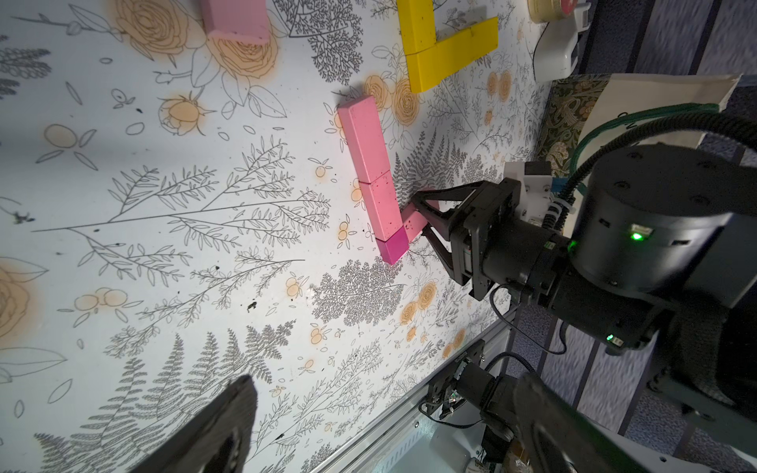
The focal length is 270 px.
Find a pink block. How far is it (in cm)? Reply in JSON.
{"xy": [358, 115], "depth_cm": 20.5}
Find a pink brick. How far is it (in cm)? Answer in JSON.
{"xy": [379, 196], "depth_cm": 24.3}
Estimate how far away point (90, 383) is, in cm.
14.5
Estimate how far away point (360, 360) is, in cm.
30.9
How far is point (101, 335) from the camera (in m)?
0.14
